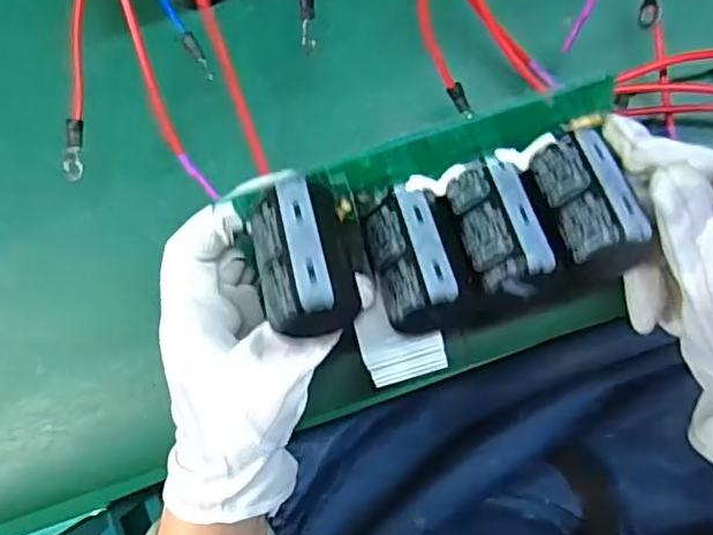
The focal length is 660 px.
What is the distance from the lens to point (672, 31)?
34.5 centimetres

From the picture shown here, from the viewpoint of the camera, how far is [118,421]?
1.186ft

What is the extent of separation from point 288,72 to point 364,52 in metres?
0.04

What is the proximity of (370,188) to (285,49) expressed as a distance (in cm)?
12.6

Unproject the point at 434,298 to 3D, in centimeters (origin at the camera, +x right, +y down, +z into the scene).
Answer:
(2.9, 1.2, 24.6)

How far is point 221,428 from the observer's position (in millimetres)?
286

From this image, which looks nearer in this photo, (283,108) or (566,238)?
(566,238)

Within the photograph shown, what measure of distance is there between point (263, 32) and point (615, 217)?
21.6 centimetres

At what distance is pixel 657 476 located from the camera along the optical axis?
421 millimetres

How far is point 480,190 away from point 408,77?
107 mm

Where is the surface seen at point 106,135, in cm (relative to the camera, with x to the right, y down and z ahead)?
(-13.7, -7.1, 36.6)

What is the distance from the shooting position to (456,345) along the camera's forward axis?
0.34m

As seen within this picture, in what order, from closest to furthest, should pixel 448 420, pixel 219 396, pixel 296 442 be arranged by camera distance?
1. pixel 219 396
2. pixel 448 420
3. pixel 296 442

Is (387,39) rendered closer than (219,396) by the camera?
No

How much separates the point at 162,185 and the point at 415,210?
17.1 cm

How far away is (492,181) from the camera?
0.861 ft

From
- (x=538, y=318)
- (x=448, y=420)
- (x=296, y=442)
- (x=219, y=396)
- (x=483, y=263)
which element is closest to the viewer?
(x=483, y=263)

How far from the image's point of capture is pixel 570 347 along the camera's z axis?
43.7 cm

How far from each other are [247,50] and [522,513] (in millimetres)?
343

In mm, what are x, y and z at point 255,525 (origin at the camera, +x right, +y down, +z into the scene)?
(-53, 134, 332)

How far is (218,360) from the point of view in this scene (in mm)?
281

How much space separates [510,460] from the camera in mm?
391

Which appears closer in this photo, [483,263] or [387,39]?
[483,263]
